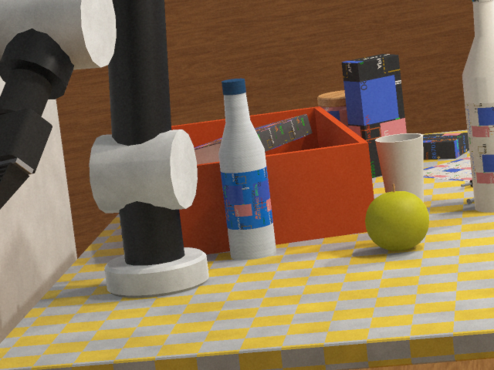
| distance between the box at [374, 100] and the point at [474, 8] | 40 centimetres |
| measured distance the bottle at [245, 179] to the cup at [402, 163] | 25 centimetres |
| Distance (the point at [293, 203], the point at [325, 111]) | 36 centimetres |
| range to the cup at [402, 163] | 269 centimetres |
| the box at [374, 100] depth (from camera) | 305 centimetres |
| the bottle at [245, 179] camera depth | 256 centimetres |
